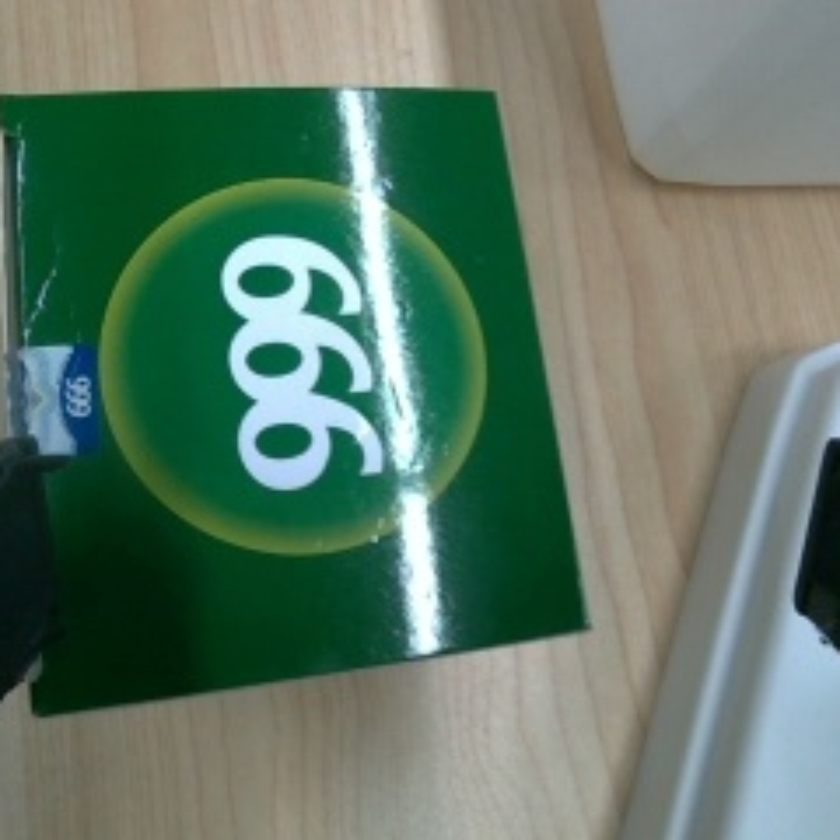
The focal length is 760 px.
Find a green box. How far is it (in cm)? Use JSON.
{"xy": [278, 365], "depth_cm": 10.6}
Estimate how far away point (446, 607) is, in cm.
10.3
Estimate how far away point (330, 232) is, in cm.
11.1
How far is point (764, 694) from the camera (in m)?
0.16
